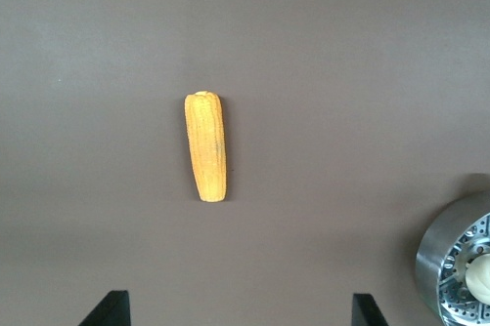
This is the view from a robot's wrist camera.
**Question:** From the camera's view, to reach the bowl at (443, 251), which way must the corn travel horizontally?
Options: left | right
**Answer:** right

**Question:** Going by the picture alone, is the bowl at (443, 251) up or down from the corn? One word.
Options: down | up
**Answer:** down

